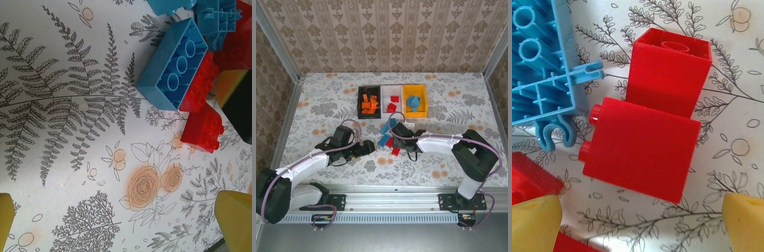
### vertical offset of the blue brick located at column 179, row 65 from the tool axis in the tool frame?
Approximately 0.046 m up.

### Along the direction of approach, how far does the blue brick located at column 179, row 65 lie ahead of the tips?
0.092 m from the fingertips.

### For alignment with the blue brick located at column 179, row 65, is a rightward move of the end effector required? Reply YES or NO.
YES

